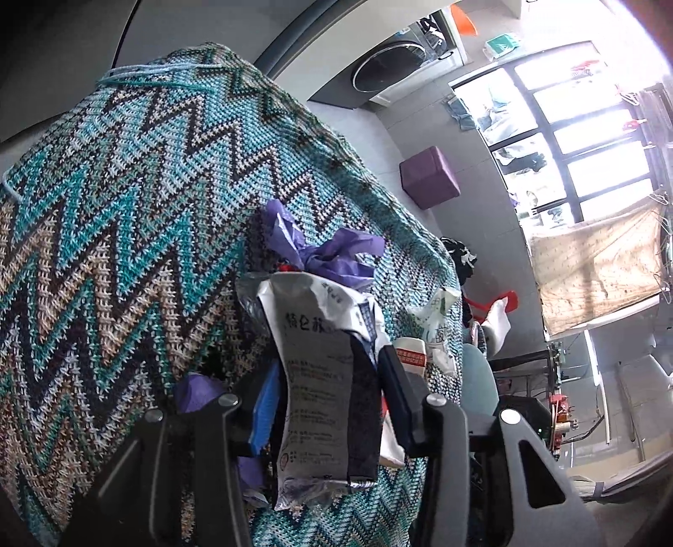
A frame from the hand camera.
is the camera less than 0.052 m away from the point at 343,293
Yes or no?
no
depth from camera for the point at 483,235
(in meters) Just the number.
1.856
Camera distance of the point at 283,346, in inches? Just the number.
4.2
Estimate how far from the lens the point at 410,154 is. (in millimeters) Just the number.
1887
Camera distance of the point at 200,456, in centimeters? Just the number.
5.1
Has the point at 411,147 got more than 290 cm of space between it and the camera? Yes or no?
no
